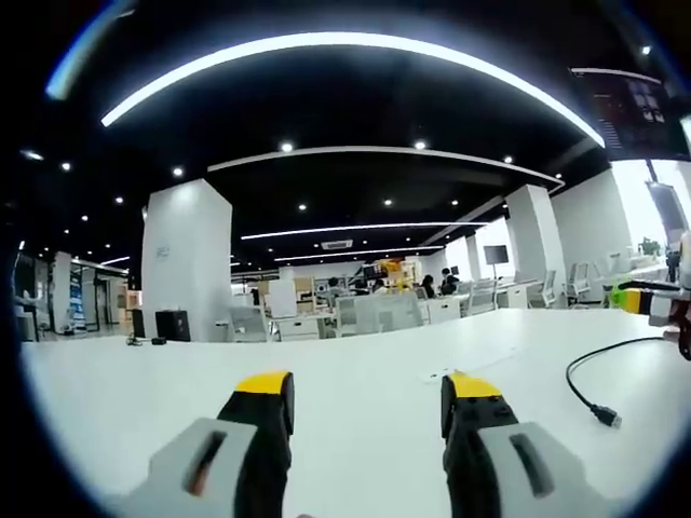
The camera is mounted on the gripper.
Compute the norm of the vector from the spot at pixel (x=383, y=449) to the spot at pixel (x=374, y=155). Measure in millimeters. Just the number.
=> 3369
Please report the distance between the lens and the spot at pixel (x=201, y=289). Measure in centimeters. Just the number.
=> 217.4
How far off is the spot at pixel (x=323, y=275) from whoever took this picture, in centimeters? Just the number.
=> 518.5
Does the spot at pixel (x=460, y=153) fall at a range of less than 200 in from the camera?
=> Yes.
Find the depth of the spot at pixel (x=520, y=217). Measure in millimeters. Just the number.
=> 3551
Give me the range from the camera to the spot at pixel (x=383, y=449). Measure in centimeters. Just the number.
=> 19.7
